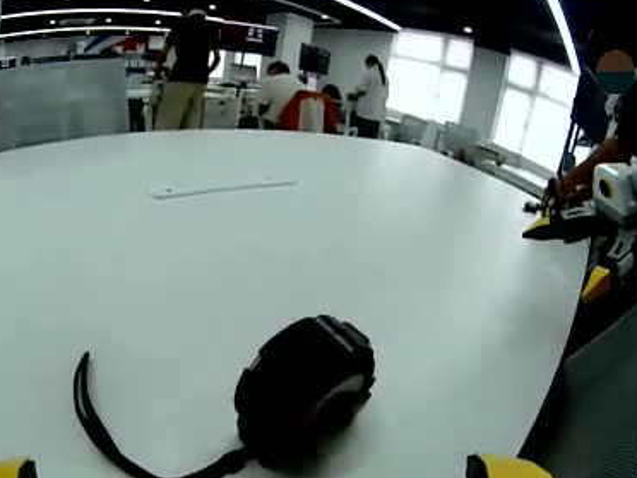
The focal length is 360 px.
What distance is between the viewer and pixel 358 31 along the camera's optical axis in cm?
649.0

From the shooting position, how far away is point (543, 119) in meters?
4.579

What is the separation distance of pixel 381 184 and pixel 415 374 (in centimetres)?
67.2

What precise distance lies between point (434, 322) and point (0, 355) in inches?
17.20

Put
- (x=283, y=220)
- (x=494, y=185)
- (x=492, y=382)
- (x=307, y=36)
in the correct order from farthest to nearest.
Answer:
(x=307, y=36) > (x=494, y=185) > (x=283, y=220) > (x=492, y=382)

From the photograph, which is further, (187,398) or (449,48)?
(449,48)

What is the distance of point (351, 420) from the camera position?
24.3cm

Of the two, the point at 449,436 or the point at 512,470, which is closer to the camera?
the point at 512,470

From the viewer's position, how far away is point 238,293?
0.363 meters

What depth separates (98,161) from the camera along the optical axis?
702mm

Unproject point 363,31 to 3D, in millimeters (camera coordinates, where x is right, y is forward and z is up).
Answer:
(1021, 6410, 4149)

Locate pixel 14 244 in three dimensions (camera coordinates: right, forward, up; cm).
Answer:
(-38.6, 34.9, 0.7)

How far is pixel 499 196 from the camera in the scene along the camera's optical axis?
4.208 feet

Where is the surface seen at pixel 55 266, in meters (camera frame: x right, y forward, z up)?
(-0.293, 0.331, -0.023)

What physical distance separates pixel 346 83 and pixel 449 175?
6.184m

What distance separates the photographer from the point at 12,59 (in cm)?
402.8

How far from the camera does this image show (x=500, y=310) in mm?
454

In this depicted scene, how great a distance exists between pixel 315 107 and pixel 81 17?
528.7 centimetres

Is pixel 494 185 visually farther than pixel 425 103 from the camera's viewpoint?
No

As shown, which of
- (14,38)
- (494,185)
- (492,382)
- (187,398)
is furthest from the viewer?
(14,38)

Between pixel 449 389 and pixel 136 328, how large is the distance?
0.946 ft

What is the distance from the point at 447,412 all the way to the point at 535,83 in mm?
6098

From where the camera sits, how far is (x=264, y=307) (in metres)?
0.351
